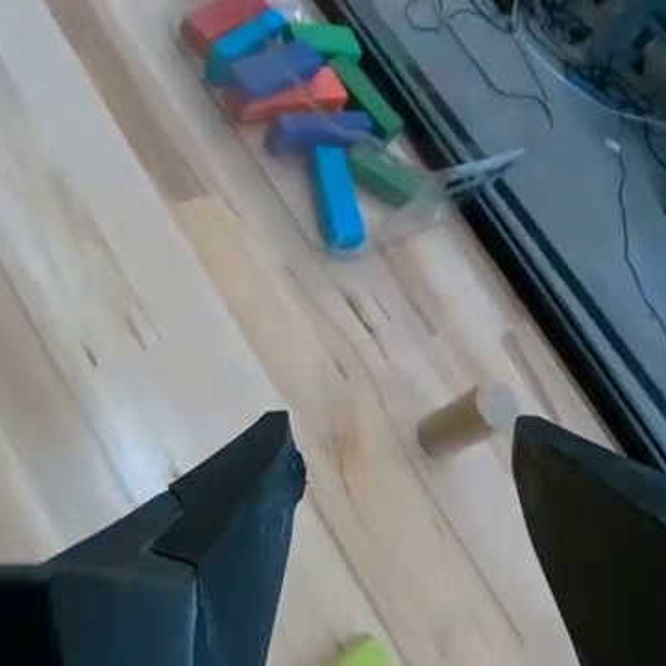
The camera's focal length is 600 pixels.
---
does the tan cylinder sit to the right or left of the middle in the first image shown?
Right.

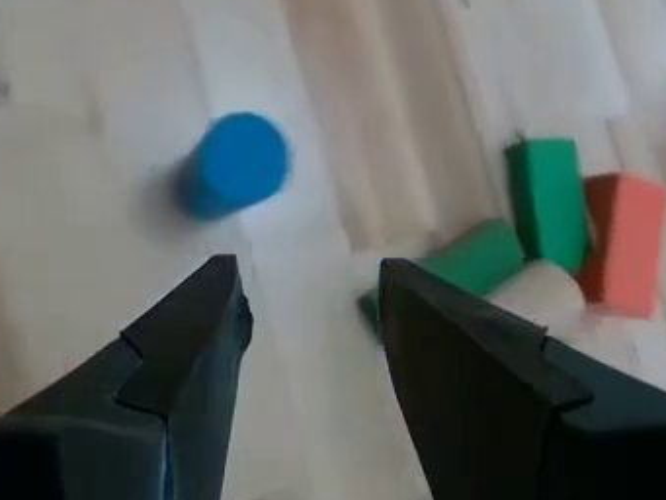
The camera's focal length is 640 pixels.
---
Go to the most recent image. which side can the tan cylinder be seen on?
Right.

